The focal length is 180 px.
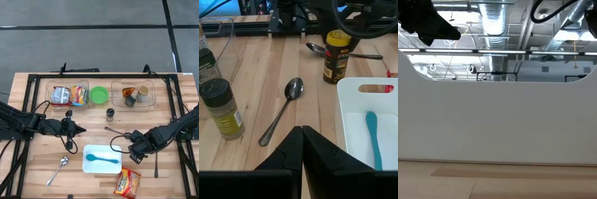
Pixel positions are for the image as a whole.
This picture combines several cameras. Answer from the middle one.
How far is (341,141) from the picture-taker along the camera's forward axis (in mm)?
269

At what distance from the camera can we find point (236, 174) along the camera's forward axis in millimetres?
34

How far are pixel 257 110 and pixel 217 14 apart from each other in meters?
3.210

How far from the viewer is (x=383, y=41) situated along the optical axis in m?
0.552

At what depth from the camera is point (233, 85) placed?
1.372 feet

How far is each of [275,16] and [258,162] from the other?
529 millimetres

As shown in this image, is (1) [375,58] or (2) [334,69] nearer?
(2) [334,69]

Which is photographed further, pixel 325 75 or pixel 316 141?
pixel 325 75

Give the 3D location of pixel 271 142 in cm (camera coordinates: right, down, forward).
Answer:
(-4.8, 7.5, 30.7)

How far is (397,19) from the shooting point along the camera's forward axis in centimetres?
27.5

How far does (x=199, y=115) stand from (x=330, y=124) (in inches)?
10.26

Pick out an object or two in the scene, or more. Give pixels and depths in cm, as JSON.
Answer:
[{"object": "red-and-green label", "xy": [337, 49], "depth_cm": 35.6}]

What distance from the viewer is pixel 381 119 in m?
0.336

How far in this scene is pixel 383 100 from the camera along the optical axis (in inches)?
12.83

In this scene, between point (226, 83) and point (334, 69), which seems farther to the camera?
point (334, 69)

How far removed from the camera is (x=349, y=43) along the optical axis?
347 millimetres

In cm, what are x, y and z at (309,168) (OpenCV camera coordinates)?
(0.5, 3.3, 8.5)

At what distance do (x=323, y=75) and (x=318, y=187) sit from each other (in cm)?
36.8
